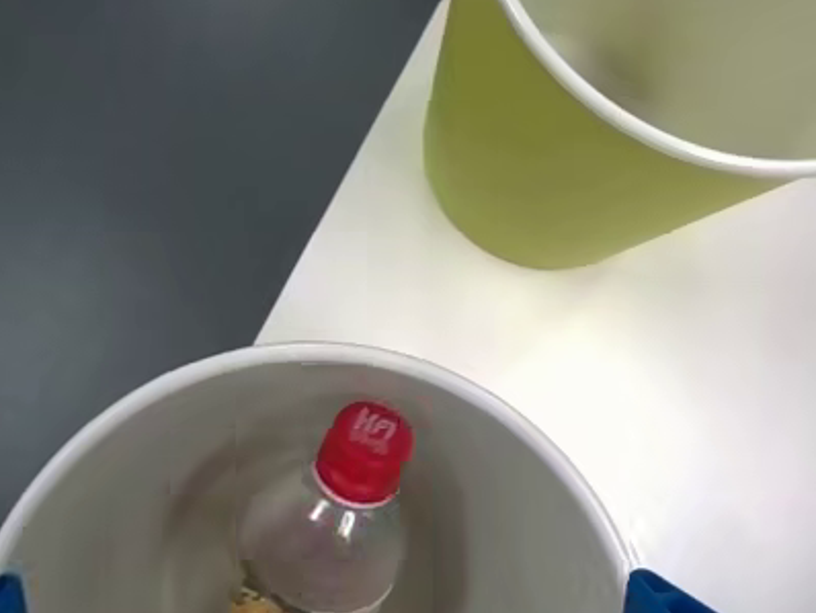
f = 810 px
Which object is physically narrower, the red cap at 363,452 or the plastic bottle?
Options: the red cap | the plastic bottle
the red cap
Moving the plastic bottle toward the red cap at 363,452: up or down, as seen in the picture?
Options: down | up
up
